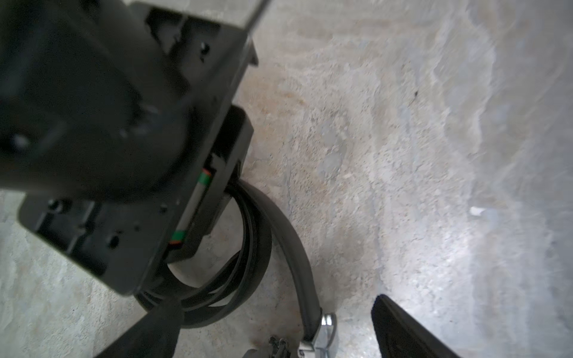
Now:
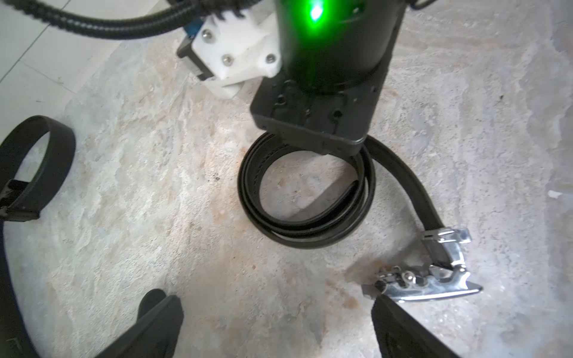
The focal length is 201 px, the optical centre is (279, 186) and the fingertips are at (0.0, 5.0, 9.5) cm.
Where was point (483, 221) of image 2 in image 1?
[405, 252]
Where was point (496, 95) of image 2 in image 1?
[410, 92]
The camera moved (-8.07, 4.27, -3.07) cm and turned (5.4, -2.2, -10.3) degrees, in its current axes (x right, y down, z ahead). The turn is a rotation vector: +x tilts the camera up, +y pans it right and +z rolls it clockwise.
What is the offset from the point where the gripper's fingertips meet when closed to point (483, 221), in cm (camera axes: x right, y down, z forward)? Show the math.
In image 1: (405, 252)
Lens distortion: small
Corrected for the turn = (405, 252) rotated by (-5.4, 2.2, 10.3) degrees = (405, 300)
Disparity in y = 300 - 221 = 79 px
Pixels from centre = 300 - 186 = 114 px
Depth = (focal length * move down - pixels from centre * move ahead) / disparity = (201 * 4.27 - 114 * (-3.07)) / 79 = (858.27 - (-349.98)) / 79 = 1208.25 / 79 = 15.3 cm
Right of the camera: about 15.7 cm
Down from the camera: about 2.5 cm
Offset = (right, down, depth) - fingertips = (15.7, 2.5, 15.3) - (0.0, 5.0, 9.5) = (15.7, -2.5, 5.8) cm
Between the fingers? no
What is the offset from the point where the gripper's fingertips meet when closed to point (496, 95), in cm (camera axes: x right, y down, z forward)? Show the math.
In image 1: (410, 92)
Lens distortion: small
Corrected for the turn = (410, 92) rotated by (-5.4, 2.2, 10.3) degrees = (430, 137)
Disparity in x = 430 - 496 = -66 px
Pixels from centre = 430 - 279 = 151 px
Depth = (focal length * move right - pixels from centre * move ahead) / disparity = (201 * (-8.07) - 151 * (-3.07)) / (-66) = (-1622.07 - (-463.57)) / (-66) = -1158.5 / (-66) = 17.6 cm
Right of the camera: about 19.1 cm
Down from the camera: about -7.5 cm
Offset = (right, down, depth) - fingertips = (19.1, -7.5, 17.6) - (0.0, 5.0, 9.5) = (19.1, -12.5, 8.1) cm
Between the fingers? no
